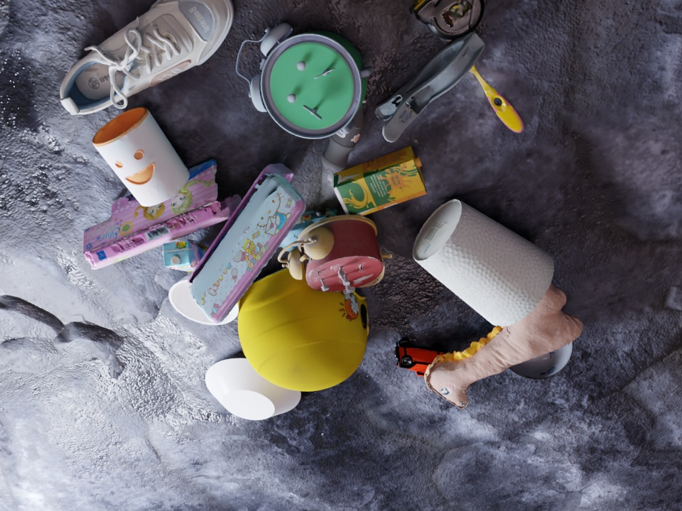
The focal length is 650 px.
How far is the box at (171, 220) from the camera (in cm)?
92.5
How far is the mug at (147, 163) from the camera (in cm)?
85.9
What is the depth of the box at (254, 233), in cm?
88.0
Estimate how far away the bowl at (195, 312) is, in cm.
102.4
